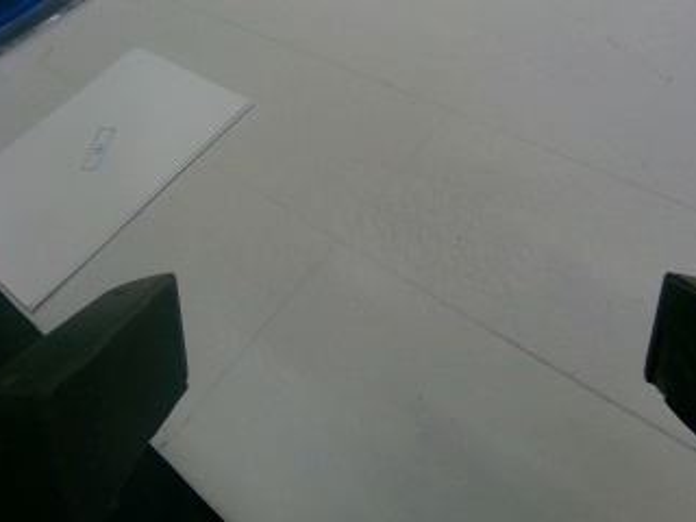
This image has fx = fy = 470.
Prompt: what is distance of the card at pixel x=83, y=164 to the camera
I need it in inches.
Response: 10.3

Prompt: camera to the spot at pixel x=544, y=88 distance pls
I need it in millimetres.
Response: 236

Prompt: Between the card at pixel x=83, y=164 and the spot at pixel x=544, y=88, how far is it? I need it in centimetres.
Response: 24.7

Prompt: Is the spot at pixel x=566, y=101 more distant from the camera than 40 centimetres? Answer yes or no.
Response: no

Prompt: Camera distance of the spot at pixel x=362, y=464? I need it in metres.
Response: 0.162

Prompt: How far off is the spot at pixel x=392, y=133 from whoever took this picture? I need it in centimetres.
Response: 23.6

